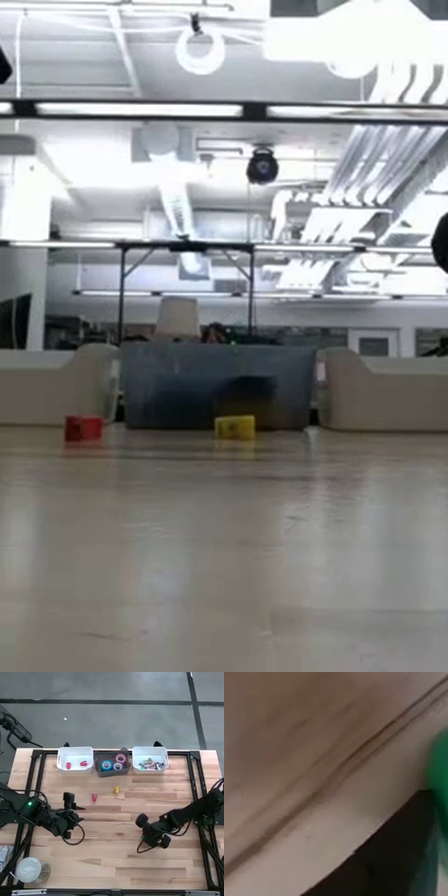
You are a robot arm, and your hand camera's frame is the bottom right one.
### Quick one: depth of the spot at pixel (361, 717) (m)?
0.106 m

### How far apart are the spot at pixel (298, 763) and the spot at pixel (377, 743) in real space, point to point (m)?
0.017 m

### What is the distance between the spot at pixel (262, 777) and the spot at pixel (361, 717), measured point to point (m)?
0.024 m

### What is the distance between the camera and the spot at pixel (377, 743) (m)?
0.108 m

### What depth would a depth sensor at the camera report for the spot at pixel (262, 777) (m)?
0.107 m

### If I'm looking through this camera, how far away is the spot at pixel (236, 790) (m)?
0.107 m

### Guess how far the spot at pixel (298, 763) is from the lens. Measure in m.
0.107 m

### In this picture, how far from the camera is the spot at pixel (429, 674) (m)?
0.106 m

